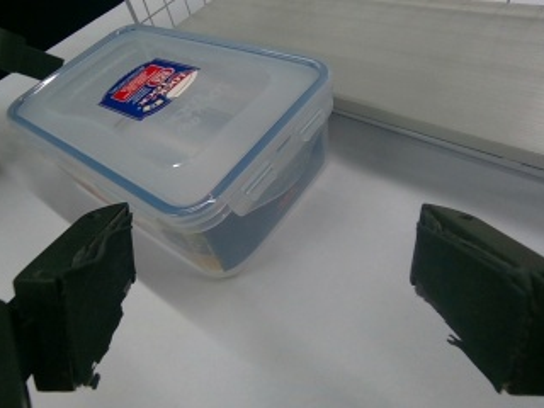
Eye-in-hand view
Pixel (x=296, y=160) sits 0.202 m from the camera.
From the viewpoint of this photo, the box located at (x=179, y=119) is 0.190 m away.
The estimated depth of pixel (x=131, y=254) from the camera is 0.089 m.
Checking pixel (x=298, y=250) against pixel (x=393, y=315), the one with less depth is pixel (x=393, y=315).
Between pixel (x=495, y=242) and pixel (x=247, y=301), the one more in the foreground is pixel (x=495, y=242).
The 3D distance between the box located at (x=179, y=119) and pixel (x=495, y=242) comes to 0.155 m.
Measured from the camera, pixel (x=512, y=284) is 0.069 m away.
The real-world distance between pixel (x=296, y=160) and pixel (x=131, y=254) is approximately 0.128 m.
